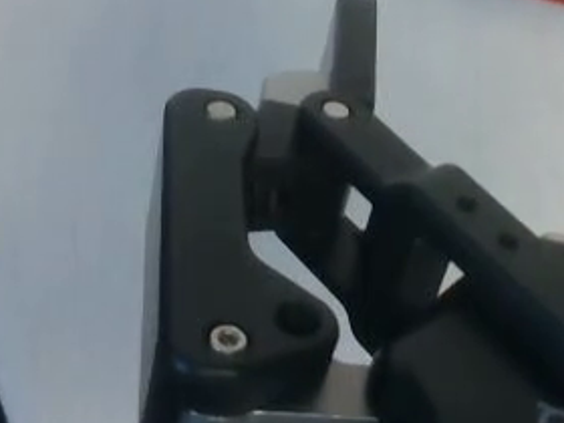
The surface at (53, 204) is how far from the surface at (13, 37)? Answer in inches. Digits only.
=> 2.5
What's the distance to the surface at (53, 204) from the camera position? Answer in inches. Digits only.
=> 16.7
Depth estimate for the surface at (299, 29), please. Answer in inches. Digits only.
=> 14.4
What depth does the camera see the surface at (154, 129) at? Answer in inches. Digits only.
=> 15.6
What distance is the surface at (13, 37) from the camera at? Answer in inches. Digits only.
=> 15.1
